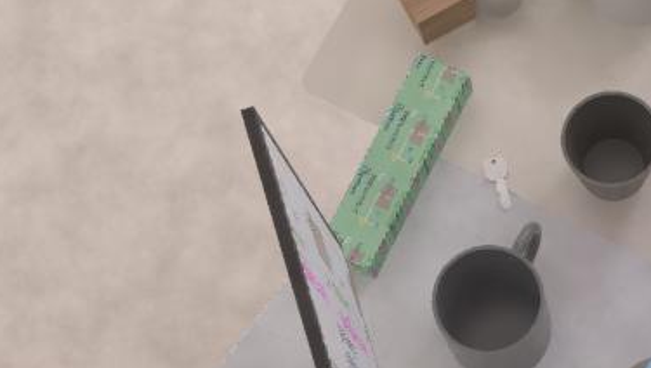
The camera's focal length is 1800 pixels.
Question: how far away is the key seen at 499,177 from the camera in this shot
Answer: 1.47 metres from the camera.

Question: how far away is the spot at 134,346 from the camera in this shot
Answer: 2.16 metres from the camera.

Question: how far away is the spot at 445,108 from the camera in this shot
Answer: 1.46 metres from the camera.

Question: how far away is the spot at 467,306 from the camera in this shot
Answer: 1.44 metres from the camera.

